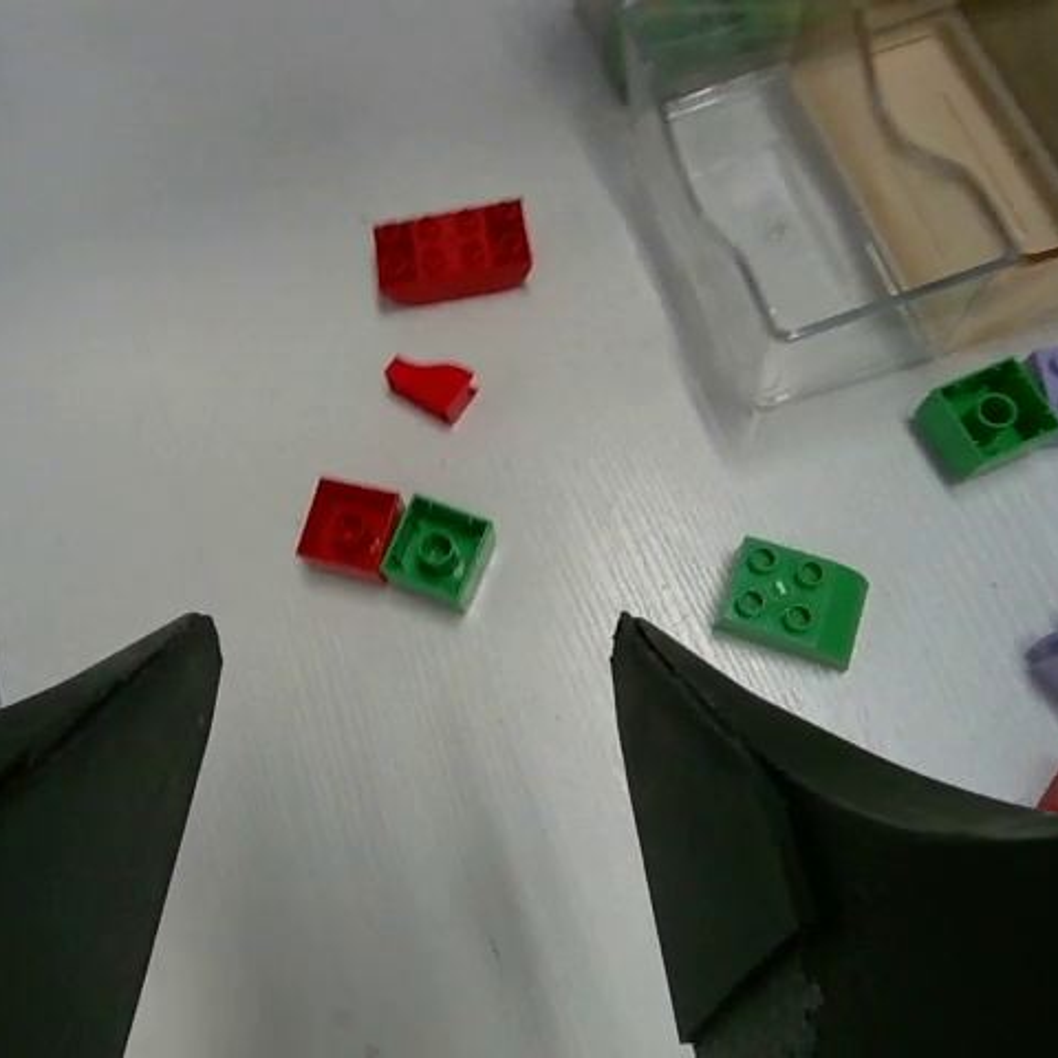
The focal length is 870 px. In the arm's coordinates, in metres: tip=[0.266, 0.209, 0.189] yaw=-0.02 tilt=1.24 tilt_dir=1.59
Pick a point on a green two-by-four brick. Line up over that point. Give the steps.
Green two-by-four brick: at (990, 417)
Spot straight below the gripper: (490, 752)
Offset right in the picture ~ 0.187 m
Offset up in the picture ~ 0.115 m
Picture right, in the arm's axes = (cos(yaw), sin(yaw)) = (cos(-0.02), sin(-0.02)) = (1.000, -0.020)
Picture up, in the arm's axes = (-sin(yaw), cos(yaw)) = (0.020, 1.000)
Move = offset right * picture right + offset up * picture up = 0.187 * (1.000, -0.020) + 0.115 * (0.020, 1.000) = (0.189, 0.111) m
New position = tip + move = (0.266, 0.209) + (0.189, 0.111) = (0.455, 0.320) m
Length of the move = sqrt(0.189**2 + 0.111**2) = 0.219 m
Lined up to begin with (within 0.02 m)? 0.219 >= 0.02, so no
